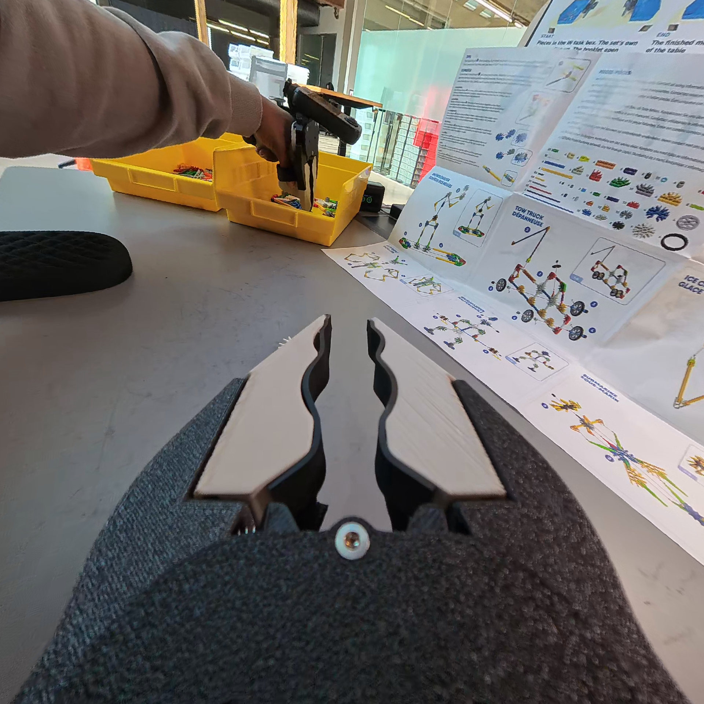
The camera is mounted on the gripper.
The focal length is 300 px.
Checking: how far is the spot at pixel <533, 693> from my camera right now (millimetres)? 37 millimetres
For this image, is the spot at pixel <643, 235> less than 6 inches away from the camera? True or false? False
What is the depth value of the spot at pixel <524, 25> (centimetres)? 367.9 centimetres
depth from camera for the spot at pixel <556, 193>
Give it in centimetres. 34.9 centimetres
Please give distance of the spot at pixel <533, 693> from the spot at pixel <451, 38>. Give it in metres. 5.774 metres
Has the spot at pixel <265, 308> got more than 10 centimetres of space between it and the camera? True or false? True
